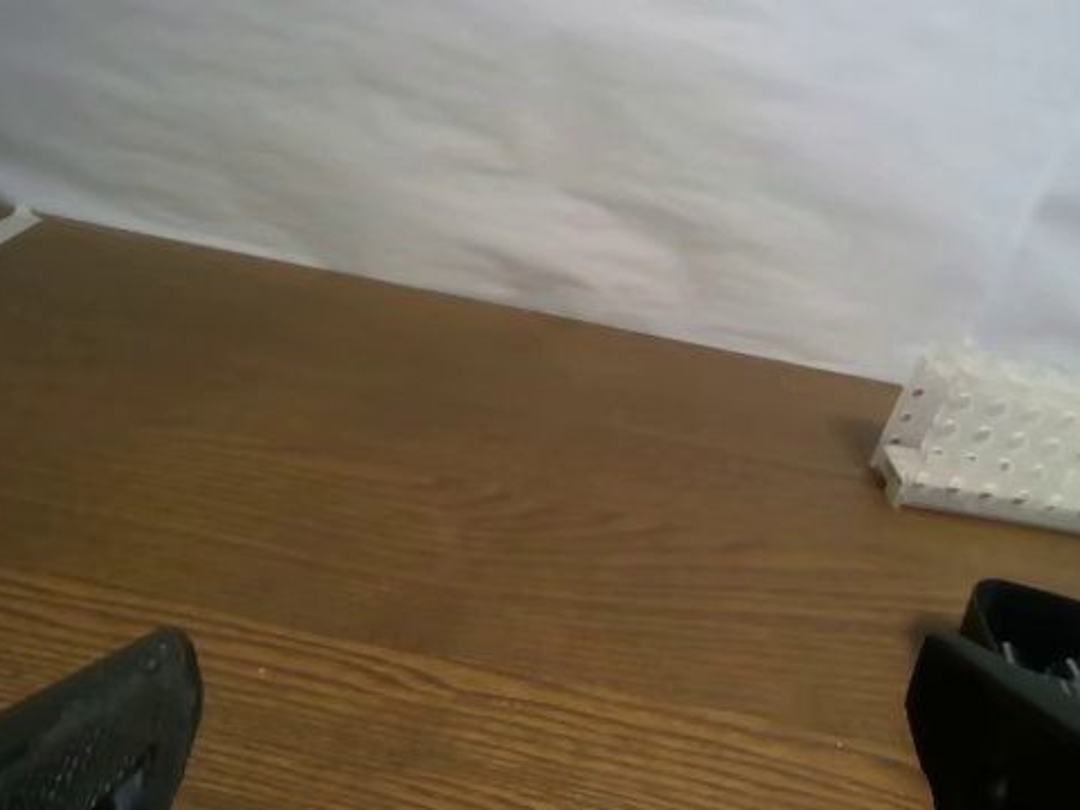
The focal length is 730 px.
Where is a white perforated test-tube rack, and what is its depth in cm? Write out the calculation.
Position in the image: (1022, 442)
Opposite edges: (1037, 523), (1062, 372)
Span in pixels = sqrt((1062 - 1037)^2 + (523 - 372)^2) = 153 px
Actual span: about 9.7 cm
Depth = focal length * actual span / span in pixels = 730 * 9.7 / 153 = 46.3 cm
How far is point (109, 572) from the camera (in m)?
0.318
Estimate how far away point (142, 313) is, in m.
0.525
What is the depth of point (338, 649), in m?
0.304
